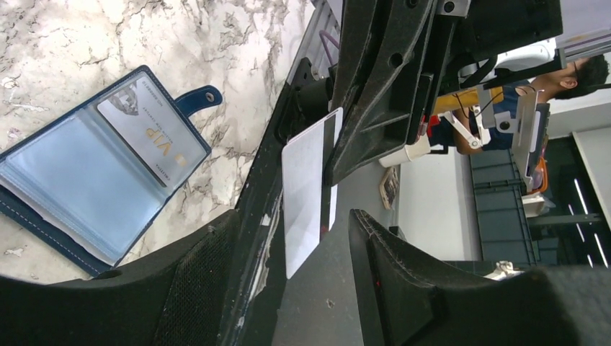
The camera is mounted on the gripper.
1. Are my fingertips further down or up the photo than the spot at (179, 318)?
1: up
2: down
1
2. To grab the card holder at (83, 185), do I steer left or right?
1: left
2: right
1
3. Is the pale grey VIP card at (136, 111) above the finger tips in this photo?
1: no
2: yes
2
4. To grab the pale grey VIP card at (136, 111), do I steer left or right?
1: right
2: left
2
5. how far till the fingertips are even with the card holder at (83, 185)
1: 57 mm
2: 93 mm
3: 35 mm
1
